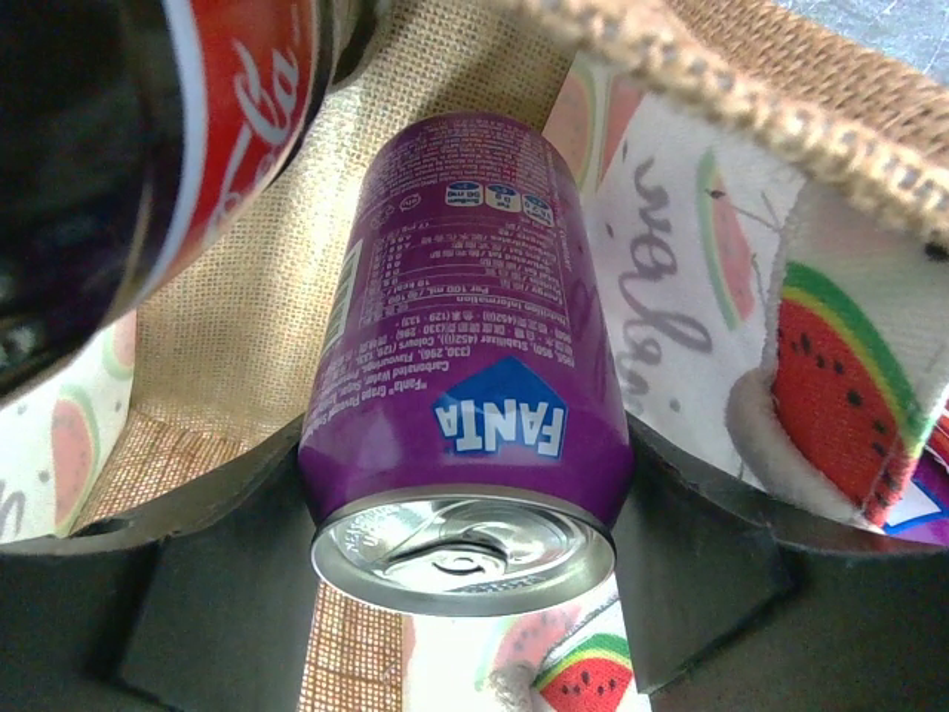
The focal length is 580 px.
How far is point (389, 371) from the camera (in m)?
0.10
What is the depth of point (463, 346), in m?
0.10
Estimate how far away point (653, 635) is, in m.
0.10
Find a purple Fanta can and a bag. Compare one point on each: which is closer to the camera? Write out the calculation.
Purple Fanta can: at (466, 456), depth: about 9.2 cm
Bag: at (229, 337), depth: about 21.7 cm
Compare the depths: 9.2 < 21.7
Answer: purple Fanta can
